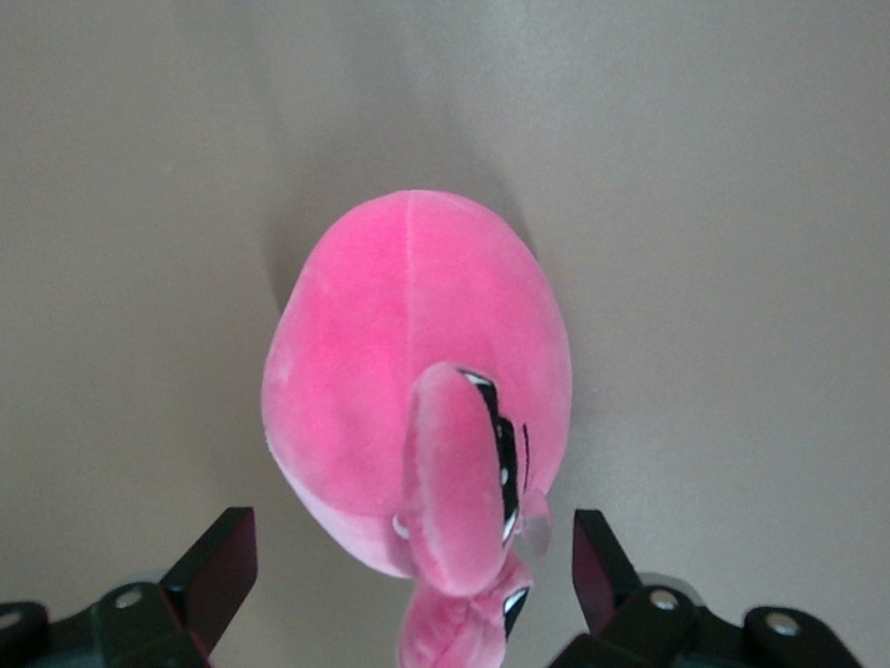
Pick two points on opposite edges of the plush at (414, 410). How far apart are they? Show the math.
Actual size ~ 15.6 cm
Opposite edges: (382, 570), (458, 197)
Size in the image = sqrt((458 - 382)**2 + (570 - 197)**2) = 381 px
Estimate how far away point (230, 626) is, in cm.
40.6
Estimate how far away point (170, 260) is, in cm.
32.3
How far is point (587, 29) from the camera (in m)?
0.262
